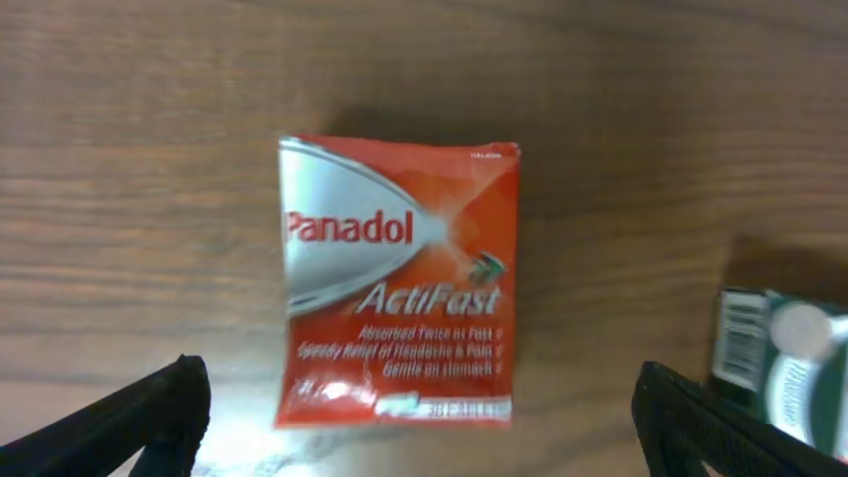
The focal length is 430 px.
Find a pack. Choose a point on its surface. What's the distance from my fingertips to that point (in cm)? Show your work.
Where the fingertips would meet: at (419, 394), depth ≈ 9.5 cm
Pack: at (402, 210), depth ≈ 12.1 cm
Forward = object depth - fingertip depth = 12.1 - 9.5 = 2.6 cm
Right of the fingertips ≈ -0.5 cm
Down from the fingertips ≈ -4.2 cm
Total distance = √(forward² + right² + down²) = √(2.6² + (-0.5)² + (-4.2)²) = 5.0 cm
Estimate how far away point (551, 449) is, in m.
0.154
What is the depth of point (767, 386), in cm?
13.3
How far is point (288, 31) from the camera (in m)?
0.156
